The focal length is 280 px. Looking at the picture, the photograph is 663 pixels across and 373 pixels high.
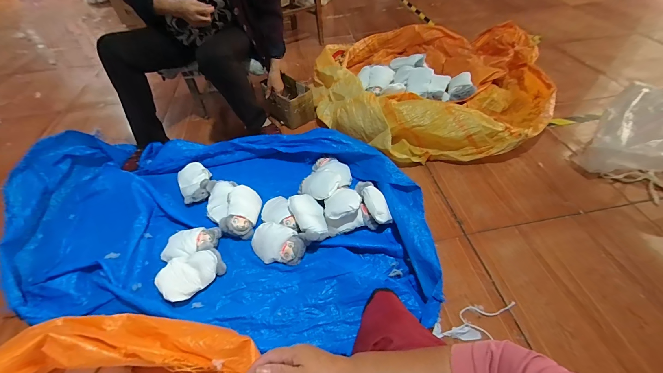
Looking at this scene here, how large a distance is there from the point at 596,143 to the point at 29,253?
197.9 centimetres

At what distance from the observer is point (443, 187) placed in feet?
3.538

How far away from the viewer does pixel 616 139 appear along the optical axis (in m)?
0.928

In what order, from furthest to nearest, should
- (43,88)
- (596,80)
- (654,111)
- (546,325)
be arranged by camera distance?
(43,88) → (596,80) → (654,111) → (546,325)

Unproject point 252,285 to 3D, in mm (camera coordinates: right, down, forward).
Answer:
(-238, 298, 843)

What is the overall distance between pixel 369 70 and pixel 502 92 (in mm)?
600

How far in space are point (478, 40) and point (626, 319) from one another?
1381 mm

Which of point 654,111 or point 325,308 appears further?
point 654,111

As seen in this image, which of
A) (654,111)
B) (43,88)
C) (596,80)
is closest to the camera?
(654,111)

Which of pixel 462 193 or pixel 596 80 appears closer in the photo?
pixel 462 193

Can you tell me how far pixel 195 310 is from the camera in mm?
793

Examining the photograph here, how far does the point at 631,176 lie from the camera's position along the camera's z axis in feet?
3.431

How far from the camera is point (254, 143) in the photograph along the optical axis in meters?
1.163

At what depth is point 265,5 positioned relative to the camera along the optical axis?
1080 mm

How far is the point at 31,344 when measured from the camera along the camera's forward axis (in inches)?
20.81

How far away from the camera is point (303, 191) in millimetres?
1019

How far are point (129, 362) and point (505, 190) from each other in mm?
1197

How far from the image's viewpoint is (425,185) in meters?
1.094

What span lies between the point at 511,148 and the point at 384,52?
0.903 m

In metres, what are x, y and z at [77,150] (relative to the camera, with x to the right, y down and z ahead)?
(-0.997, -0.139, 1.094)

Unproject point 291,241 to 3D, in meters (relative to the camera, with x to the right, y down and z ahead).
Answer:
(-0.122, 0.168, 0.858)

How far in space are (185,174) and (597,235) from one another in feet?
4.736

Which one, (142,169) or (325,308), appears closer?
(325,308)
